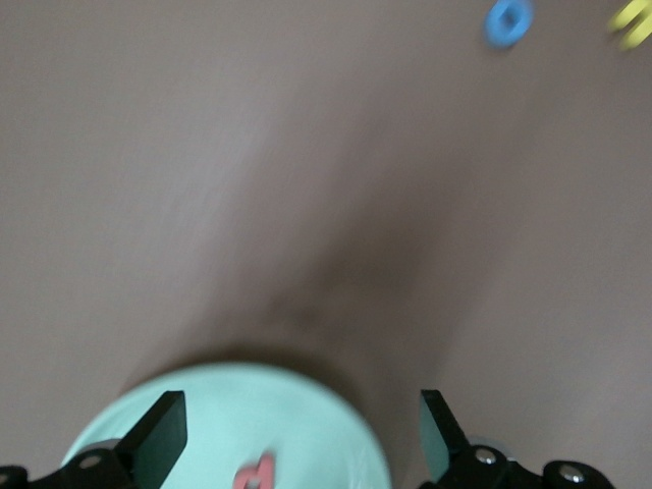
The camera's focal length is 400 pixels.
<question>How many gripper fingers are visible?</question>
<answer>Two gripper fingers are visible.</answer>
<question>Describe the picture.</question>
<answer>A black two-fingered gripper is over a pale turquoise round plate with a pink letter-like piece on it, while a blue ring-shaped piece and a yellow piece lie on a plain greyish-brown surface.</answer>
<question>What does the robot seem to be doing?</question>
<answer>It seems to be moving small colourful letter-shaped pieces, perhaps onto a plate.</answer>
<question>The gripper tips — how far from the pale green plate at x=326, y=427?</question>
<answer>approx. 93 mm</answer>
